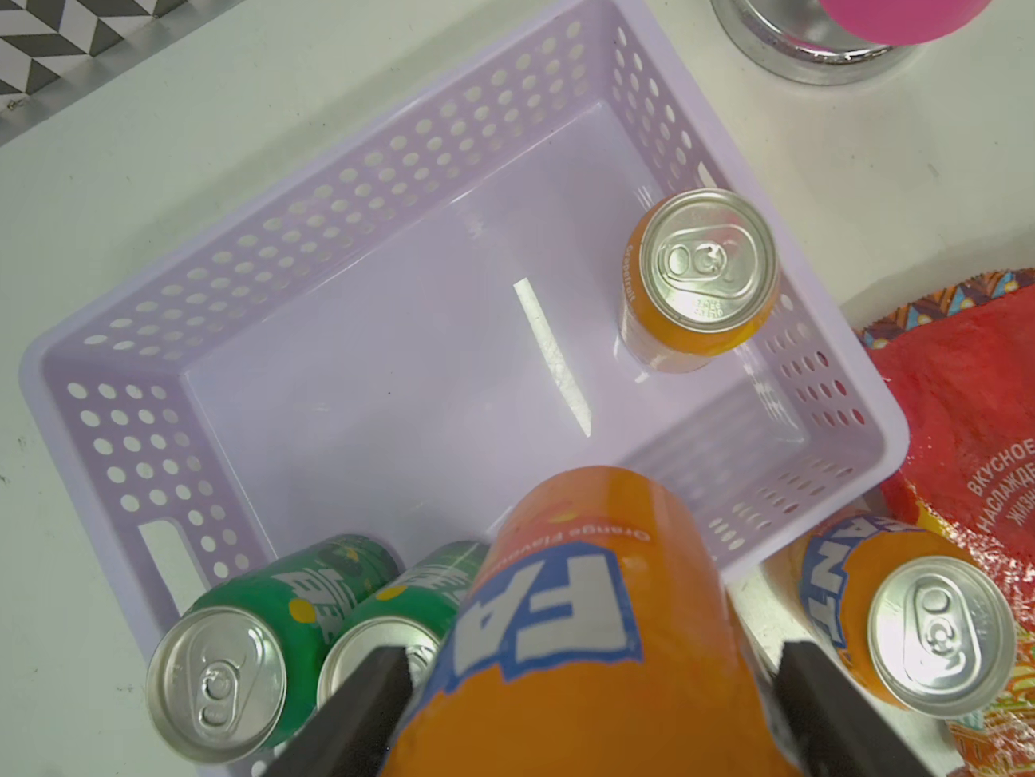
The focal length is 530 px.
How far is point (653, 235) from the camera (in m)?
0.214
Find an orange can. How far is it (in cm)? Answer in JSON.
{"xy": [701, 257], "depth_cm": 21.2}
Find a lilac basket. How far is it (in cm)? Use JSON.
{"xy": [365, 361], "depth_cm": 32.7}
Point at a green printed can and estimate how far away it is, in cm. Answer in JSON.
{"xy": [238, 660], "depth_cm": 20.5}
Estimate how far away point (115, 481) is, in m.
0.255
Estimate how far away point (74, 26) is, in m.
0.344
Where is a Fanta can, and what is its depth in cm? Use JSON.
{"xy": [892, 593], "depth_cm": 20.1}
